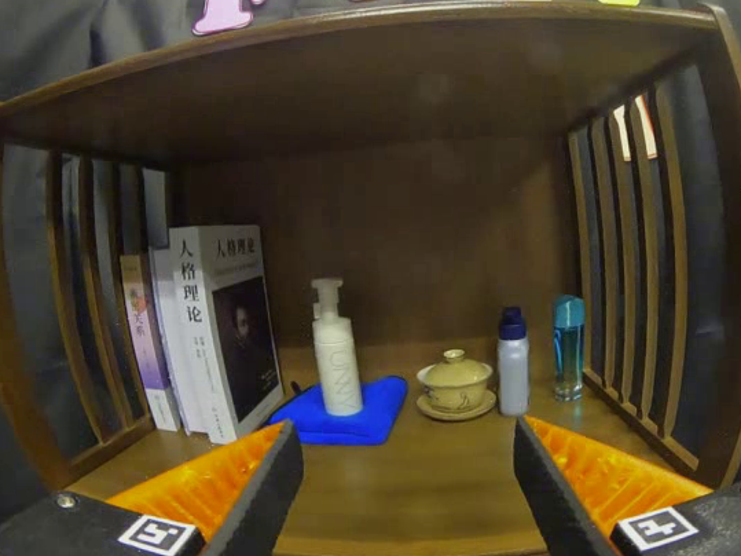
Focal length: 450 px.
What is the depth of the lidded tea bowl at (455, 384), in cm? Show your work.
Physical size ~ 7.1 cm
Edges: (421, 386), (490, 386)
Size in the image = 490 - 421 = 69 px
Depth = focal length * physical size / size in the image = 450 * 7.1 / 69 = 46.3 cm
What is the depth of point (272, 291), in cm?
56.8
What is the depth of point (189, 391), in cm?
41.7
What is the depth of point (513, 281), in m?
0.547
